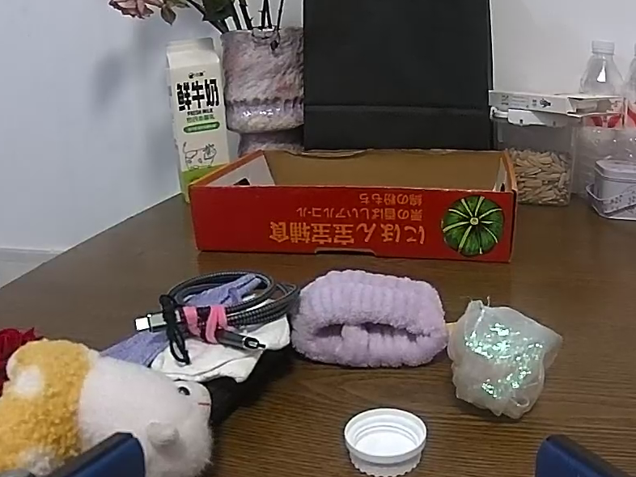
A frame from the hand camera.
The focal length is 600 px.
The white bottle cap located at column 383, row 438 or the purple fuzzy cloth located at column 351, row 318: which is more compact in the real world?
Answer: white bottle cap
Relative to the purple fuzzy cloth located at column 351, row 318, where is the white bottle cap located at column 383, row 438 along the camera's left/right, up/down and forward/back axes? Measure in centimetres. No need to be exact. Positive means left and down and forward.
Answer: -1, 6, -9
In this wrist-camera image, is the red cardboard box located at column 387, row 204 farther from the camera than the white bottle cap located at column 383, row 438 or closer to it?
Answer: farther
As seen in the frame, should the red cardboard box located at column 387, row 204 be carried up or down to reach the purple fuzzy cloth located at column 351, row 318?
Answer: down
